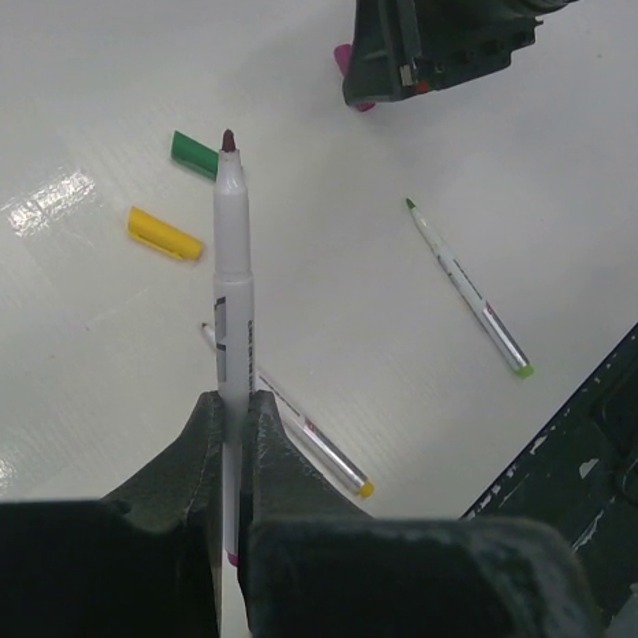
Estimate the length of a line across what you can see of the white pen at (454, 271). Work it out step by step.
Real size ~ 13.5 cm
Edge pixels: (406, 201), (527, 375)
Size in pixels = sqrt((527 - 406)**2 + (375 - 201)**2) = 212 px
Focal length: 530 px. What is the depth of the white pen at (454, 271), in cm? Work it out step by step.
Distance from the camera = focal length * real size / size in pixels = 530 * 13.5 / 212 = 33.8 cm
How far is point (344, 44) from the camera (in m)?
0.34
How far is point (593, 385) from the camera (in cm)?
35.6
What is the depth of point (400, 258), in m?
0.33
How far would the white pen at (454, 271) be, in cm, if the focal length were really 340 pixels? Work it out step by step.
Distance from the camera = focal length * real size / size in pixels = 340 * 13.5 / 212 = 21.7 cm
